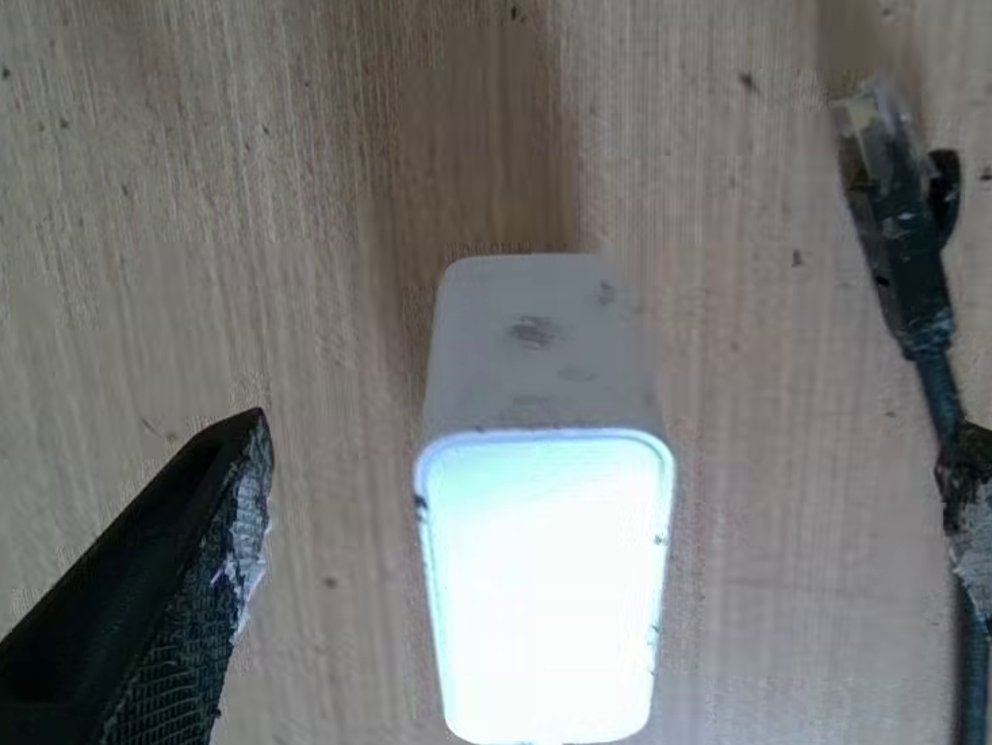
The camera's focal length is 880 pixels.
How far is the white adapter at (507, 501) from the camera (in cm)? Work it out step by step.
Real size ≈ 2.8 cm
Opposite edges: (417, 501), (671, 501)
Size in pixels = 671 − 417 = 254 px
Distance = focal length × real size / size in pixels = 880 × 2.8 / 254 = 9.7 cm
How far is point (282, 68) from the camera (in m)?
0.13
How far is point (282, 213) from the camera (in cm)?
14.2
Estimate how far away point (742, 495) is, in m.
0.16
